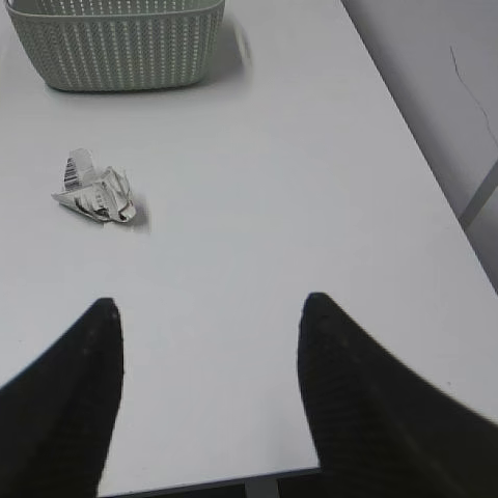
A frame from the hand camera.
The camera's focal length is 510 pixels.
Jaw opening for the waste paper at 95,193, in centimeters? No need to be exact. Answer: My estimate is 5 cm.
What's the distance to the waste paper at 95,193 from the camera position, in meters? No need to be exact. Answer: 0.42 m from the camera.
